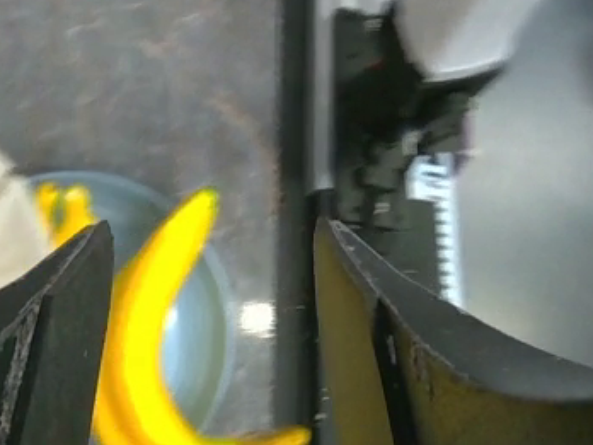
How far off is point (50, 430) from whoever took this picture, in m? Estimated at 0.099 m.
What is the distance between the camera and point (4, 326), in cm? 8.7 cm.
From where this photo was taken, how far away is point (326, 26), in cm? It's about 58.5 cm away.
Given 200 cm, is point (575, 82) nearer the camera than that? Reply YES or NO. YES
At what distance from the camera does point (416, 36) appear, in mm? Looks like 426 mm.
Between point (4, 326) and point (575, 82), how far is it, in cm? Estimated: 72.4 cm.
